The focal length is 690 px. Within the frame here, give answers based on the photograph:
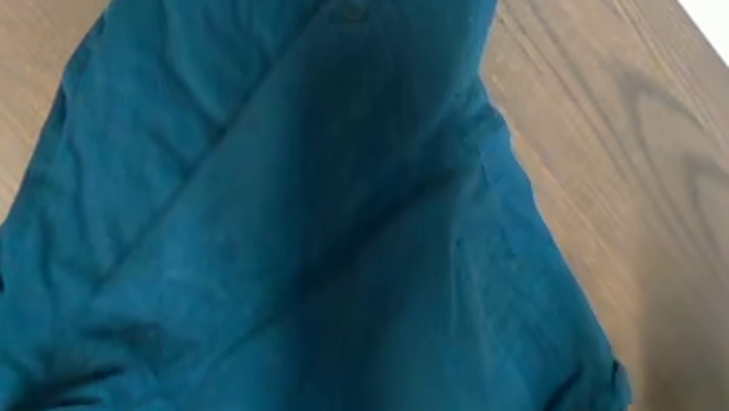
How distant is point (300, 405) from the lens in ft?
1.164

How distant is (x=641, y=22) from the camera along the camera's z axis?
0.580 m

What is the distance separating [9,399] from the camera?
34.4 centimetres

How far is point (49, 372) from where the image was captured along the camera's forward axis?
1.147ft

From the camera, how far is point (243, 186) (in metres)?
0.398

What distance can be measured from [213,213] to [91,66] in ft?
0.362

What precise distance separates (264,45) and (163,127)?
85 mm

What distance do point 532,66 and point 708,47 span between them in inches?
7.31

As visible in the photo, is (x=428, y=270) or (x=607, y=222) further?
(x=607, y=222)

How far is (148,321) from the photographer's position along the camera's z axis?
0.357 meters

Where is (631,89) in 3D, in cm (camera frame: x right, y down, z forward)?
(20.8, -9.2, 56.4)

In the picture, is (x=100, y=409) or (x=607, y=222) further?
(x=607, y=222)

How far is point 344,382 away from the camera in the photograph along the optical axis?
1.197 feet

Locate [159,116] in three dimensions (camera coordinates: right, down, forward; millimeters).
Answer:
(-120, -52, 390)

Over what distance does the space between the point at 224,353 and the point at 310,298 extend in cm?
5.7

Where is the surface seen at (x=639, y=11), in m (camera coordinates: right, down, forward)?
(0.221, -0.158, 0.581)

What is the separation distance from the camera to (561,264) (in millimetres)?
502

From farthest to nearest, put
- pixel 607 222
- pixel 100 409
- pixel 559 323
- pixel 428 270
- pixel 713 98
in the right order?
pixel 713 98 > pixel 607 222 > pixel 559 323 > pixel 428 270 > pixel 100 409

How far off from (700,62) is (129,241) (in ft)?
1.604

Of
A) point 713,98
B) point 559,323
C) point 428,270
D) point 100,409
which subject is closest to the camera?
point 100,409

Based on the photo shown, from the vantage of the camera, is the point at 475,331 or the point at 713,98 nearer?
the point at 475,331

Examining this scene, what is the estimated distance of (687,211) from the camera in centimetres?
56.9

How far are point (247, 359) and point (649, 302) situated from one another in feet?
1.085
